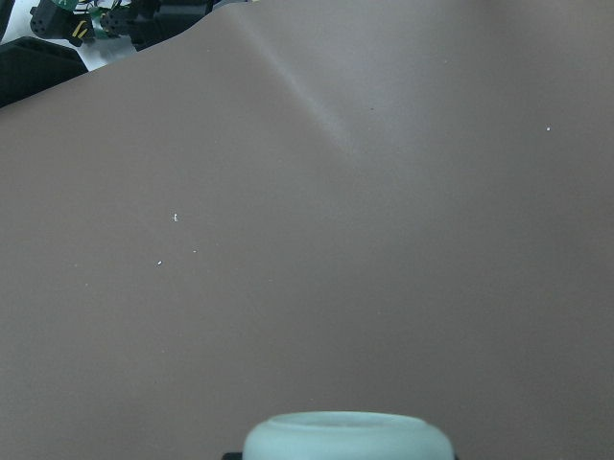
The distance between the lens and the spot at pixel (116, 66) is 45.3 cm.
Measured from the camera, the spot at pixel (52, 259) is 36.1 cm away.
Along the camera's viewing axis, the spot at pixel (157, 363) is 32.2 cm out.
In this image, the depth of the spot at pixel (587, 248) is roughly 35.4 cm.
